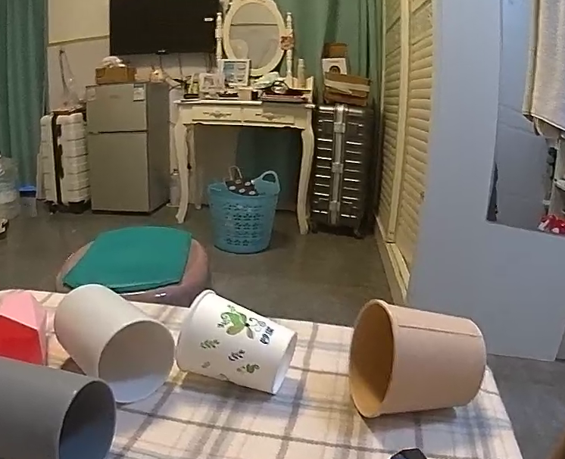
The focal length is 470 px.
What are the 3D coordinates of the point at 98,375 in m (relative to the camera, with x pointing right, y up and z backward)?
(-0.132, -0.104, -0.306)

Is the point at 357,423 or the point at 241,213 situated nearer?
the point at 357,423

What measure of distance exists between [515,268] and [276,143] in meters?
1.66

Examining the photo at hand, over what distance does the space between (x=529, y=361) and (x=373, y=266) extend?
903 millimetres

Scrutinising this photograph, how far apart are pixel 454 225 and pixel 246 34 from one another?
6.151 feet

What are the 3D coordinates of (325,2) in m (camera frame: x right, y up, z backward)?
(0.309, 1.373, -2.594)

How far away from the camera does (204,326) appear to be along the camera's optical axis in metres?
0.35

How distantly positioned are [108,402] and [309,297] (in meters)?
1.53

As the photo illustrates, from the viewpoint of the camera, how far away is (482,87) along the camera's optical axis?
122.4 centimetres

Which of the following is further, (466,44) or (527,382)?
(527,382)

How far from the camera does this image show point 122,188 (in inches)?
106.79

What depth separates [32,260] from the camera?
1.98 meters

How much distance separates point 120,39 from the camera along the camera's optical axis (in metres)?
2.75

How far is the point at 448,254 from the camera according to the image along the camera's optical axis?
1.37 metres

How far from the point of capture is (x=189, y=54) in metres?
2.77

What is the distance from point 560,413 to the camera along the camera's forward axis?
3.786 ft

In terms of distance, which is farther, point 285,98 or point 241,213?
point 285,98
